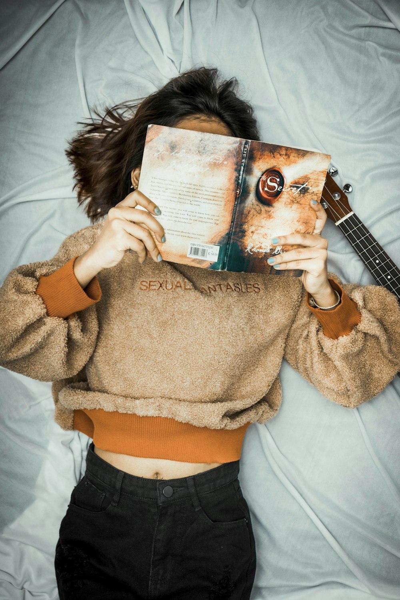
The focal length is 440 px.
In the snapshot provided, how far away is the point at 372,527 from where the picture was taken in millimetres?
1137

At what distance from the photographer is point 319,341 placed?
0.99 m

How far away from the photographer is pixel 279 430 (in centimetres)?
118

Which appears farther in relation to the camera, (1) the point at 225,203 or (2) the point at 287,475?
(2) the point at 287,475

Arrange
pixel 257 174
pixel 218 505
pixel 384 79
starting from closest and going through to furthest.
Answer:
pixel 257 174, pixel 218 505, pixel 384 79

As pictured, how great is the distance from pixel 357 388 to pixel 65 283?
0.67 metres

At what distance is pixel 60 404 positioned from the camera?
1081 mm

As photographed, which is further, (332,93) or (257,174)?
(332,93)

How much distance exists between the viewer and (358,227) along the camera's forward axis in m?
1.13

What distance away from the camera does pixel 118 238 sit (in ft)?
2.56

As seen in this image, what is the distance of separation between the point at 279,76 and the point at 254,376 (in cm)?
80

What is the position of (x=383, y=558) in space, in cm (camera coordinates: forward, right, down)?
(112, 46, 65)

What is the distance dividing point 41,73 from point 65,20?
16 centimetres

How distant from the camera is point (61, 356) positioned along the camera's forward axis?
89 centimetres

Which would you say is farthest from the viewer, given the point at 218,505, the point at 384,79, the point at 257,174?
the point at 384,79

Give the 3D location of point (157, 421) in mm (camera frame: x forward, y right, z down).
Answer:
(960, -93, 263)

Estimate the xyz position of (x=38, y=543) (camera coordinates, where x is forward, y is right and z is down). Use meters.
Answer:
(1.12, -0.41, 0.62)

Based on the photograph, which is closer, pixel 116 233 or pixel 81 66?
pixel 116 233

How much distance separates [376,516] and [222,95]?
3.64ft

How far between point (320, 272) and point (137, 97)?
0.76 metres

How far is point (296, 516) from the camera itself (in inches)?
45.5

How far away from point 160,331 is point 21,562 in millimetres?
703

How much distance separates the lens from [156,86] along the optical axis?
122 centimetres
